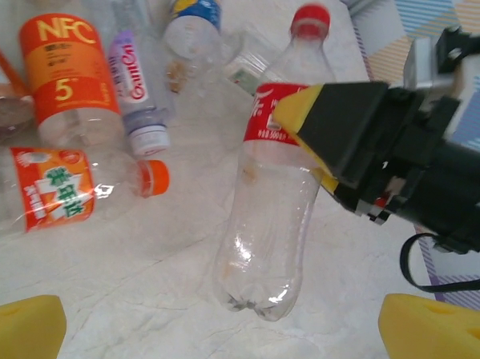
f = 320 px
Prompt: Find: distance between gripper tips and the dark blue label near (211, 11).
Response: 12.3 in

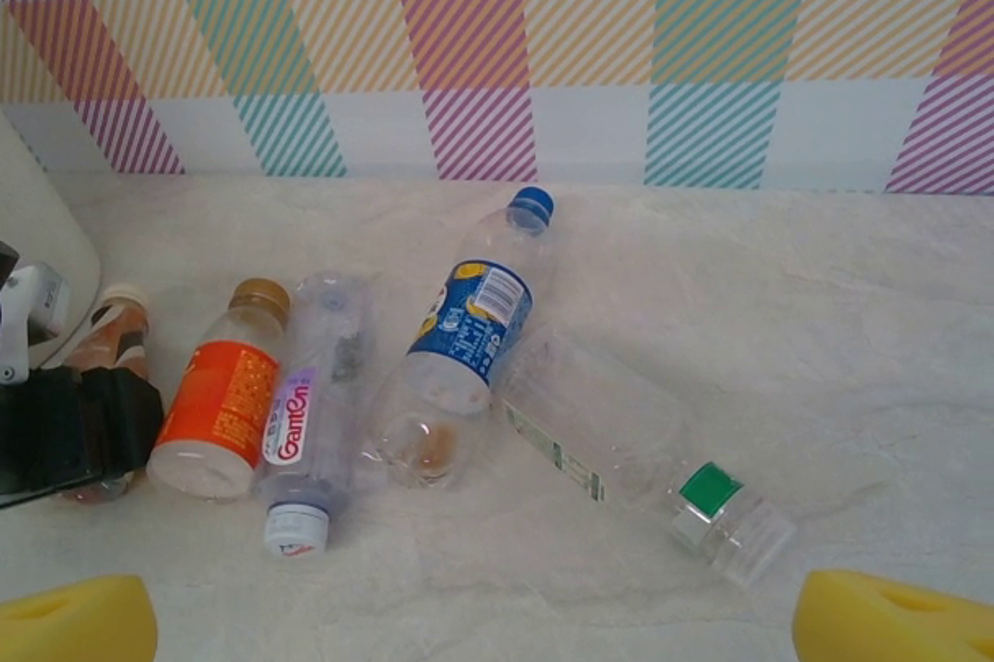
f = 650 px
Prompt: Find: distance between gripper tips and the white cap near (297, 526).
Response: 10.0 in

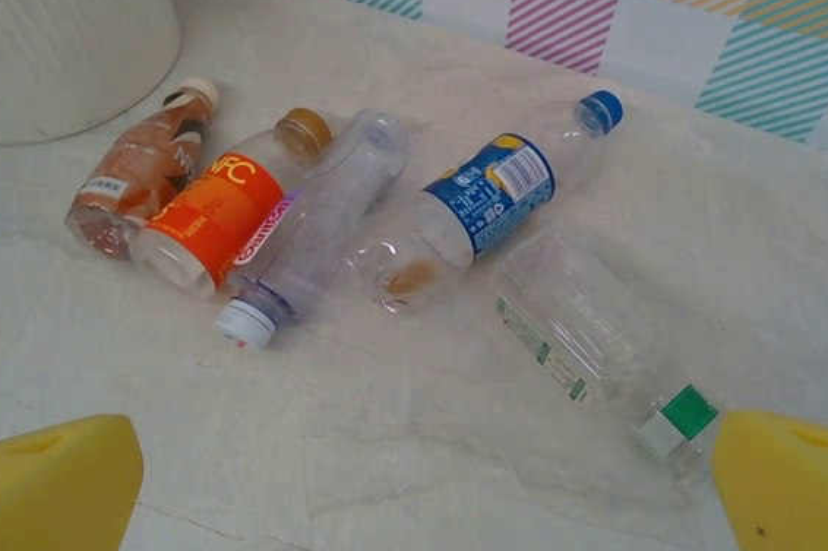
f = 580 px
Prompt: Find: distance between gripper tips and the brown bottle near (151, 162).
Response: 13.5 in

